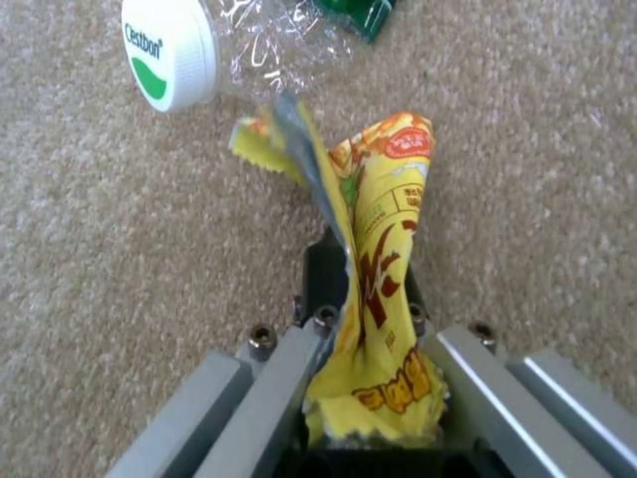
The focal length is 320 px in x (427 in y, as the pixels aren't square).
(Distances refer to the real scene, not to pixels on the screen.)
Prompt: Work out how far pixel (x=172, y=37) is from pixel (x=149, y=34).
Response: About 1.3 centimetres

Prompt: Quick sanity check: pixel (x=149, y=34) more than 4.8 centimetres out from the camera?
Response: Yes

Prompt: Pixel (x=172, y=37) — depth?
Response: About 11.1 centimetres

